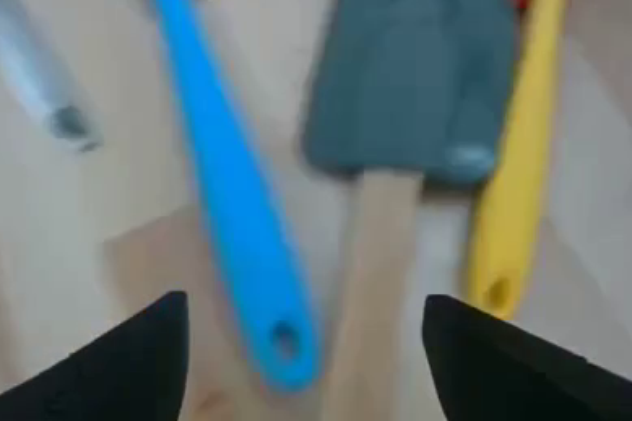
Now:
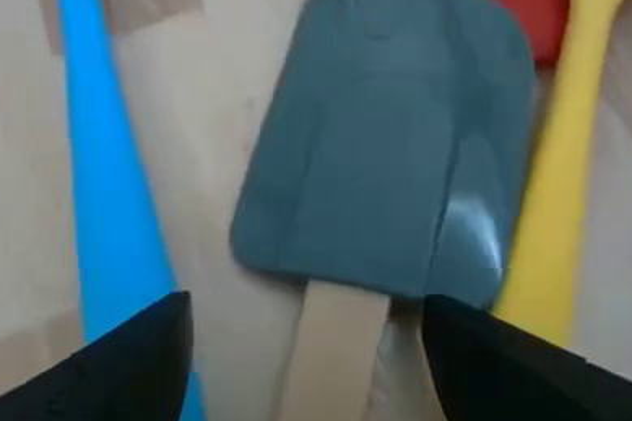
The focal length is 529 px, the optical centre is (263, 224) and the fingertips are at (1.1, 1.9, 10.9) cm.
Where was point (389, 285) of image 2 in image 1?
[421, 165]
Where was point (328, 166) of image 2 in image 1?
[367, 91]
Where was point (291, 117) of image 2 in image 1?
[337, 58]
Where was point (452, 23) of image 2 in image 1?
out of view
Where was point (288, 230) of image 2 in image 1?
[345, 137]
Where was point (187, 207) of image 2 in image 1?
[264, 128]
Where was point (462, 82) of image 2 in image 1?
[461, 27]
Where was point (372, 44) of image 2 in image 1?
[392, 2]
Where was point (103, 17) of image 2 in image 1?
out of view
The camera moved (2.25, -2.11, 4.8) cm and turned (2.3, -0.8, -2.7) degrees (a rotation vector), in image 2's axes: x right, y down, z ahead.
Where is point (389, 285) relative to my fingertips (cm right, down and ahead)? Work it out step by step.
In image 1: (421, 165)
Lens distortion: small
With the camera's turn undone = (421, 165) rotated by (-2.3, 0.8, 2.7) degrees = (431, 194)
Disparity in y = 194 − 285 = -91 px
Pixels from centre = 194 − 224 = -30 px
Depth = (focal length × move down − pixels from centre × move ahead) ÷ disparity = (529 × (-2.11) − (-30) × 4.8) ÷ (-91) = (-1116.19 − (-144)) ÷ (-91) = -972.19 ÷ (-91) = 10.7 cm
Right of the camera = (x − centre x) × depth ÷ focal length = (389 − 263) × 10.7 ÷ 529 = 2.5 cm
Down from the camera = (y − centre y) × depth ÷ focal length = (285 − 224) × 10.7 ÷ 529 = 1.2 cm
From the fingertips = (right, down, depth) − fingertips = (2.5, 1.2, 10.7) − (1.1, 1.9, 10.9) = (1.4, -0.7, -0.2) cm
Between the fingers? yes
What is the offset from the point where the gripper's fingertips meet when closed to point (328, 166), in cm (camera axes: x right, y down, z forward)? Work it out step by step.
In image 1: (367, 91)
Lens distortion: small
With the camera's turn undone = (367, 91) rotated by (-2.3, 0.8, 2.7) degrees = (379, 118)
Disparity in x = 379 − 328 = 51 px
Pixels from centre = 379 − 263 = 116 px
Depth = (focal length × move right − pixels from centre × move ahead) ÷ disparity = (529 × 2.25 − 116 × 4.8) ÷ 51 = (1190.25 − 556.8) ÷ 51 = 633.45 ÷ 51 = 12.4 cm
Right of the camera = (x − centre x) × depth ÷ focal length = (328 − 263) × 12.4 ÷ 529 = 1.5 cm
Down from the camera = (y − centre y) × depth ÷ focal length = (166 − 224) × 12.4 ÷ 529 = -1.4 cm
From the fingertips = (right, down, depth) − fingertips = (1.5, -1.4, 12.4) − (1.1, 1.9, 10.9) = (0.4, -3.3, 1.5) cm
Between the fingers? no
